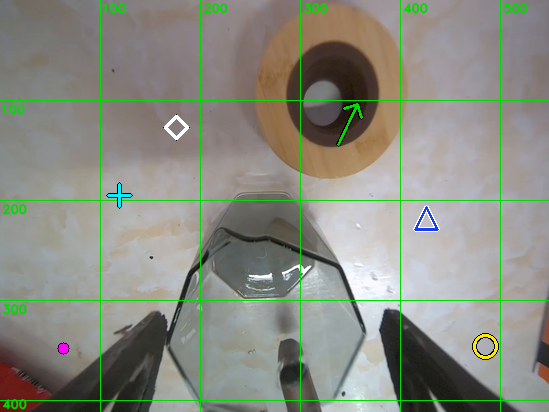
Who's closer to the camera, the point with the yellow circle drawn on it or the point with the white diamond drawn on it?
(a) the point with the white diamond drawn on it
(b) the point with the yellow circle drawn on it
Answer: a
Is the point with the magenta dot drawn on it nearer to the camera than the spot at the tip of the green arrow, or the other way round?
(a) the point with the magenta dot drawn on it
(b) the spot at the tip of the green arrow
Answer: b
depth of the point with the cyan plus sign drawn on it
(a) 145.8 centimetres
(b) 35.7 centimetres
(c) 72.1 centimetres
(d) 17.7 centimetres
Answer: d
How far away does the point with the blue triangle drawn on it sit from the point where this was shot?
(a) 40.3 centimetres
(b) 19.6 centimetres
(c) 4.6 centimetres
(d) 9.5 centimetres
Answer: b
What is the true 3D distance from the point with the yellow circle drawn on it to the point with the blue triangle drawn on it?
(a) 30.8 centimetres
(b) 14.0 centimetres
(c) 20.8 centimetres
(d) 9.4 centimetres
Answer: b
